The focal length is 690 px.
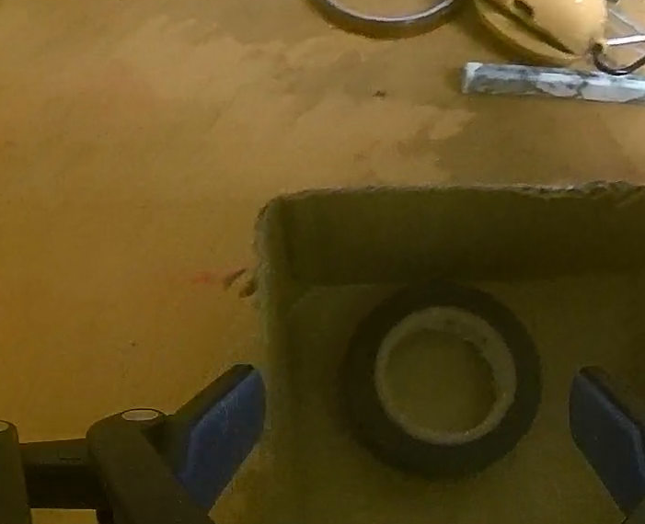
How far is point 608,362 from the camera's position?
0.26 m

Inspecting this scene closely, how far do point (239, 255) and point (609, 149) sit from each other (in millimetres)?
186

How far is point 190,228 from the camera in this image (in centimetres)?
29.3

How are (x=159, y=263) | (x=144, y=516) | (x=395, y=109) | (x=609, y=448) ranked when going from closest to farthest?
(x=144, y=516), (x=609, y=448), (x=159, y=263), (x=395, y=109)

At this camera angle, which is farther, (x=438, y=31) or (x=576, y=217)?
(x=438, y=31)

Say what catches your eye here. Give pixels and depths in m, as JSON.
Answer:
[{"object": "wooden table", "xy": [101, 182], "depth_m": 0.302}, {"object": "marbled stick", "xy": [571, 85], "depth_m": 0.315}, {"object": "black tape roll", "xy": [442, 380], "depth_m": 0.260}, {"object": "cardboard box", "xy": [546, 195], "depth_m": 0.218}]

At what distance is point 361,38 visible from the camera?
1.117 ft

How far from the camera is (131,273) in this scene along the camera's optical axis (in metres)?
0.28

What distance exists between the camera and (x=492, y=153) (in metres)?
0.31

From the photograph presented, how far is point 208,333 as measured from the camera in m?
0.27

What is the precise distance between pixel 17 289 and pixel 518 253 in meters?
0.21

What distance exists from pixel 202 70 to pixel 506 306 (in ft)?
0.61

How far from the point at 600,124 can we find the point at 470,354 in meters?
0.15

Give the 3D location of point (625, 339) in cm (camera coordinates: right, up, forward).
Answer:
(12.6, -3.4, 26.6)

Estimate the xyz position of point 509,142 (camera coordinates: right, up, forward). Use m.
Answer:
(0.089, 0.057, 0.314)

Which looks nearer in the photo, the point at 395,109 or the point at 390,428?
the point at 390,428

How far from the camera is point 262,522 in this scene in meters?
0.24

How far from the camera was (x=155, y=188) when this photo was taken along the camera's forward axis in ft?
0.99
